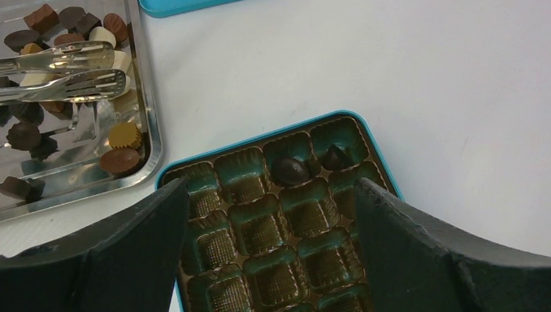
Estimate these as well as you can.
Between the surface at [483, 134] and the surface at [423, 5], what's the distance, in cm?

17.8cm.

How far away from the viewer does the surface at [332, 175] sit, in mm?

305mm.

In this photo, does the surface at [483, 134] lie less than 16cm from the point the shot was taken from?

No.

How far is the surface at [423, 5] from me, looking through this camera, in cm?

42.2cm.

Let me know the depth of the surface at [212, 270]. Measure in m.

0.298m.

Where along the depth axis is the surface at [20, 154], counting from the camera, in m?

0.354m.

